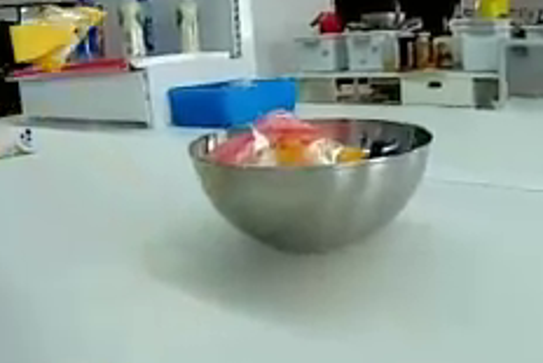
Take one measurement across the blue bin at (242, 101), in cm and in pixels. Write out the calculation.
Actual size ≈ 31.3 cm
Edge pixels: (170, 111), (296, 98)
Size in pixels = sqrt((296 - 170)^2 + (111 - 98)^2) = 127 px
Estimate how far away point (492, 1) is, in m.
2.226
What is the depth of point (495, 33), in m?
2.176
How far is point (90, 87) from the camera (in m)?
1.265
